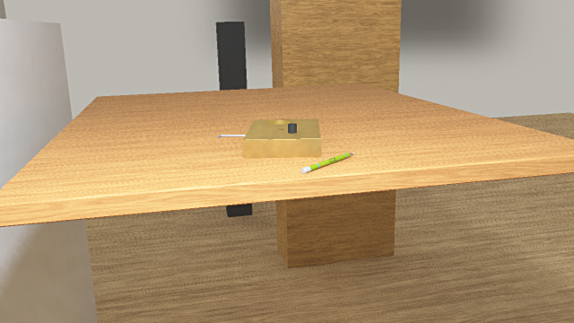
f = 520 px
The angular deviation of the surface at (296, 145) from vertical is 0 deg.
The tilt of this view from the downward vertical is 76 deg.
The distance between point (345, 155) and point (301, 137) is 78 millimetres.
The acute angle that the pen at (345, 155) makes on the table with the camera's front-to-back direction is 40 deg.
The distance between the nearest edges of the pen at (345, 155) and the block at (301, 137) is 34 millimetres.
